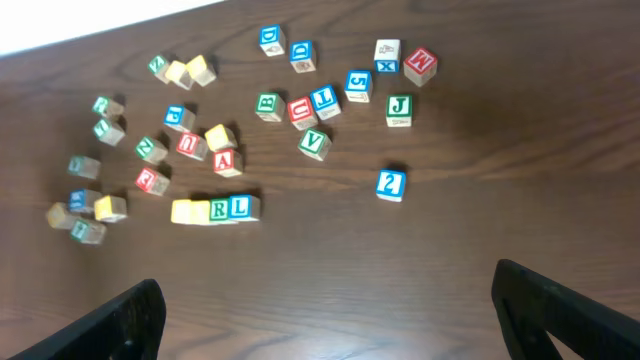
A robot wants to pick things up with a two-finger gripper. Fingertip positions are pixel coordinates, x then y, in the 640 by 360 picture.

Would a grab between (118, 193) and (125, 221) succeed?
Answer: Yes

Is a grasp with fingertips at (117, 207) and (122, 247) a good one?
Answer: No

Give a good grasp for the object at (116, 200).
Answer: [[109, 228], [120, 191]]

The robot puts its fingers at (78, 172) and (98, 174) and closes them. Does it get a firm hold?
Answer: Yes

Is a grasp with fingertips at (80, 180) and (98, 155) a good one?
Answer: Yes

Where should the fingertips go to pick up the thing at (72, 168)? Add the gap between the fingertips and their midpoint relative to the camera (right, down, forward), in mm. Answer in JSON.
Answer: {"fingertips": [[84, 181], [95, 155]], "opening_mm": 47, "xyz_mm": [-386, -17, 548]}

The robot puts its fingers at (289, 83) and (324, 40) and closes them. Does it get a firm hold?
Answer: Yes

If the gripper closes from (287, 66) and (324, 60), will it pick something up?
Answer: Yes

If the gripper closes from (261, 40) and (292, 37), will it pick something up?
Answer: Yes

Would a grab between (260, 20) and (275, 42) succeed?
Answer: No

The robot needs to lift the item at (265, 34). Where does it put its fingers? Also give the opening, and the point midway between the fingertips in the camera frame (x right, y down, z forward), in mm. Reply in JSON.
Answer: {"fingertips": [[255, 45], [298, 40]], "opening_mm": 71, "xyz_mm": [-62, -209, 500]}

